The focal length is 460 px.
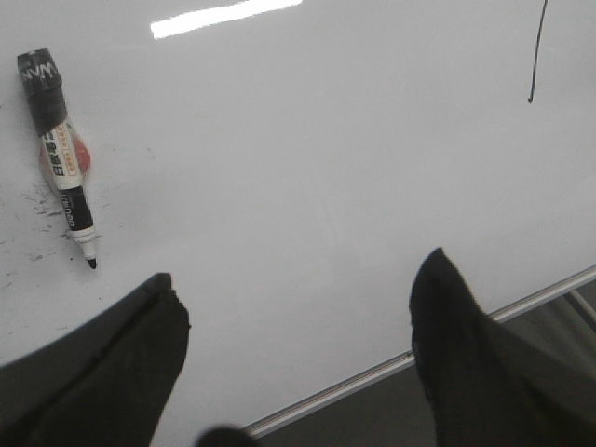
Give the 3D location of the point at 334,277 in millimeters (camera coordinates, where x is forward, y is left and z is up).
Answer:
(395, -31, -65)

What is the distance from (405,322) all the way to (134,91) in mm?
312

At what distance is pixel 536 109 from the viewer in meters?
0.41

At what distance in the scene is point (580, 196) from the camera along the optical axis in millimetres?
464

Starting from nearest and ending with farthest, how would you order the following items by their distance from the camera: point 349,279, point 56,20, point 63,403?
1. point 63,403
2. point 56,20
3. point 349,279

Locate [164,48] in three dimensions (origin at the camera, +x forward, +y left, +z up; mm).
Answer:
(300, 88, 100)

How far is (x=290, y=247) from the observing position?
14.65 inches

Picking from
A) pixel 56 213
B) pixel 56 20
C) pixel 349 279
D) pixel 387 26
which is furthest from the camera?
pixel 349 279

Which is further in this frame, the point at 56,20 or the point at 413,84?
the point at 413,84

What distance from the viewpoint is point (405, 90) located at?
0.37 meters

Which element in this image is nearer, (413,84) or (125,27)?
(125,27)

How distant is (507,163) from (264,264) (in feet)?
0.79

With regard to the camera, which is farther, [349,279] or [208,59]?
[349,279]

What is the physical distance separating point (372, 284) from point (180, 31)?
26.0cm

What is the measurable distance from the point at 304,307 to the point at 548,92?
0.29m

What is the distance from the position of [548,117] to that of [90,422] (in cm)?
45.0

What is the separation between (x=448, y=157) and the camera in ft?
1.31

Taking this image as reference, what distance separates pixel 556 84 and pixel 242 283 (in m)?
0.33

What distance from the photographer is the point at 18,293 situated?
31.5 cm

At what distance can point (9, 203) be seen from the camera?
11.72 inches

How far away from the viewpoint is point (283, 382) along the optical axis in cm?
41.1

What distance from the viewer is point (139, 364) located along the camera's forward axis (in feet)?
0.29

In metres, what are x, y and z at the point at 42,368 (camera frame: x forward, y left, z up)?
(0.072, 0.040, -0.026)
